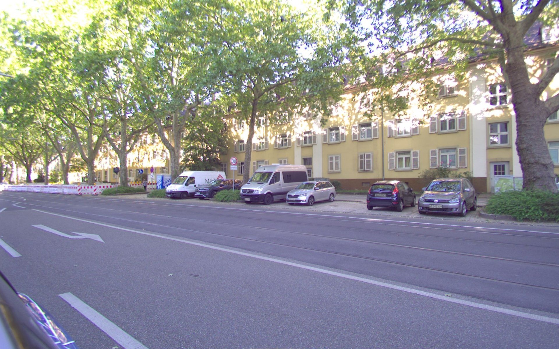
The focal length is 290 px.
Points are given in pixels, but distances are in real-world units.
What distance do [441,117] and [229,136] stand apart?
84.5 ft

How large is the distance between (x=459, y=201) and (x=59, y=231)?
14328 mm

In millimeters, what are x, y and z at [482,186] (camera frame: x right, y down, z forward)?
(15761, 969, 22093)

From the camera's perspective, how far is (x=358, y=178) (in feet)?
93.7

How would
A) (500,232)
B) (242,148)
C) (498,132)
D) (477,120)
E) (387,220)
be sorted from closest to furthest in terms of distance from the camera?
(500,232)
(387,220)
(477,120)
(498,132)
(242,148)

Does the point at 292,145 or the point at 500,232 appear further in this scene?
the point at 292,145

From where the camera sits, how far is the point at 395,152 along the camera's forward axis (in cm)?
2635

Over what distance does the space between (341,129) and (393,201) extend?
17.0 meters

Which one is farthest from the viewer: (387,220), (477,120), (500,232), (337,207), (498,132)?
(498,132)

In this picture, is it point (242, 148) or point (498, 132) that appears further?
point (242, 148)

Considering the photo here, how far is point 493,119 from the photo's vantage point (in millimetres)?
21834

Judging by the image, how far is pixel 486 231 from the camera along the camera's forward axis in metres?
7.81

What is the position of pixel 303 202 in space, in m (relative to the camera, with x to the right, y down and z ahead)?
(1.67, 1.67, 17.25)

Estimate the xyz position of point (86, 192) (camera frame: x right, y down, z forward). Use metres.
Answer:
(-24.71, 2.39, 37.97)

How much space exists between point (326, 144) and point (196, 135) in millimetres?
18574

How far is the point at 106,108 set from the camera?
31.3m

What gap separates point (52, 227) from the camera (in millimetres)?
9549

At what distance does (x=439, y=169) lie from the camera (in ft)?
77.9

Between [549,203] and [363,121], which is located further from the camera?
[363,121]

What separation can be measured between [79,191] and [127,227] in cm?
3049

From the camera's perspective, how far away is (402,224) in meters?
9.22

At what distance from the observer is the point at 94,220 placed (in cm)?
1123

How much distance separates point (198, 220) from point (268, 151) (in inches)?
1008
